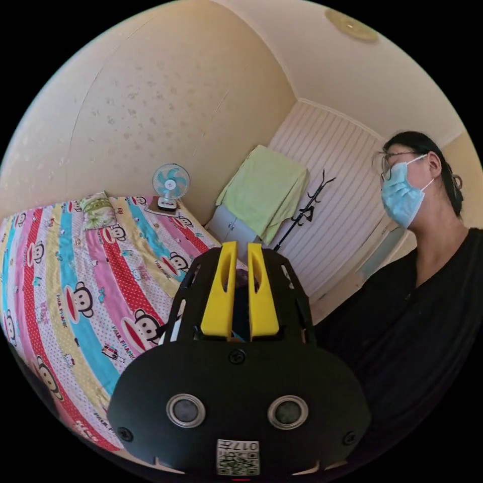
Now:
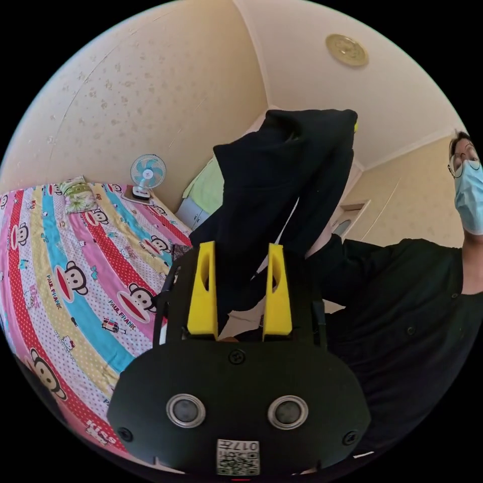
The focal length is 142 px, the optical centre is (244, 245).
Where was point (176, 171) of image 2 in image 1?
[206, 179]
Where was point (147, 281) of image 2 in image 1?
[156, 307]
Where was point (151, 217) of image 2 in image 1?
[175, 230]
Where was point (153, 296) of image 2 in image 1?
[159, 325]
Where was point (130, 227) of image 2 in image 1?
[149, 243]
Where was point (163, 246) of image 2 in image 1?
[182, 264]
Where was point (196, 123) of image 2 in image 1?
[219, 125]
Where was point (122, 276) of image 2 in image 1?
[129, 300]
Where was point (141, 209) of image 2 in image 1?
[165, 222]
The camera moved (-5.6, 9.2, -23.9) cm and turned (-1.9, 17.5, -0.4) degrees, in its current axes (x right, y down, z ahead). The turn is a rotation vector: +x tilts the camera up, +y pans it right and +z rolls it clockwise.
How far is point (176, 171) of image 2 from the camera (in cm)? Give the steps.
In image 1: (206, 179)
Lens distortion: too large to triangulate
Depth ~ 186.3 cm
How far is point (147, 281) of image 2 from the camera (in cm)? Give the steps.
In image 1: (156, 307)
Lens distortion: too large to triangulate
Depth ~ 68.2 cm
